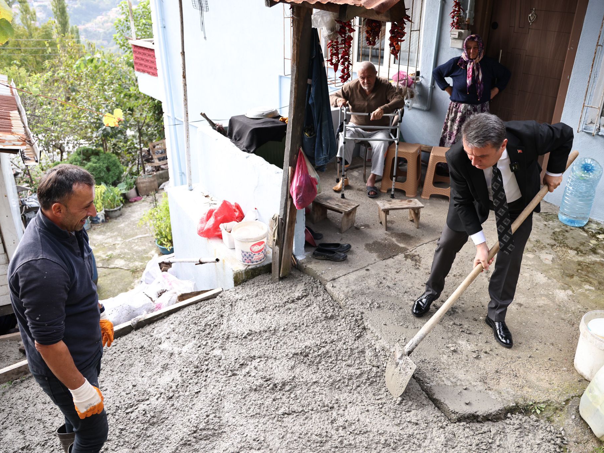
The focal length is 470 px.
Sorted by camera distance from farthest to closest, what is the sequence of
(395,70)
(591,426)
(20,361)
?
(395,70)
(20,361)
(591,426)

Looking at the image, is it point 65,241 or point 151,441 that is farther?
point 151,441

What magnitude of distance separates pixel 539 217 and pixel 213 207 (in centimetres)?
417

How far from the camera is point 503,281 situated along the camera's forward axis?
149 inches

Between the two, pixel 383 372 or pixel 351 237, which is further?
pixel 351 237

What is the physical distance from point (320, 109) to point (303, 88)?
0.40 metres

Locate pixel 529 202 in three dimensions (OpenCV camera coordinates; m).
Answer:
(1.78, -0.19, 3.61)

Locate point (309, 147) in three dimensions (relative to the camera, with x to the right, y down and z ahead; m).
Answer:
(0.08, -0.82, 4.87)

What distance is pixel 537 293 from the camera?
4414 mm

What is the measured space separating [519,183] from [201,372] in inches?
115

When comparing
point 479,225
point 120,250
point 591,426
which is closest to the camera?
point 591,426

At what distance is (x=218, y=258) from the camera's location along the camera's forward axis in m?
5.36

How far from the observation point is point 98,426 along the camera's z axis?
2.78 meters

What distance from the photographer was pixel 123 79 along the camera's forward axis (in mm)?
15964

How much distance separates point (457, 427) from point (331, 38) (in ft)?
11.9

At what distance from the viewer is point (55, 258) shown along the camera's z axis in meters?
2.36

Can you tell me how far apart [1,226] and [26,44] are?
32250mm

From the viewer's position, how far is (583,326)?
337 cm

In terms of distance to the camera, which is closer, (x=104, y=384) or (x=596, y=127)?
(x=104, y=384)

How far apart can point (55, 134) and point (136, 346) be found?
42.8 ft

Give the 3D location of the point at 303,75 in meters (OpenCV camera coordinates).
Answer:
(0.02, -1.40, 4.32)

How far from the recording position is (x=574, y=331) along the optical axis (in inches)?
154

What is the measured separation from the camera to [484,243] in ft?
11.5
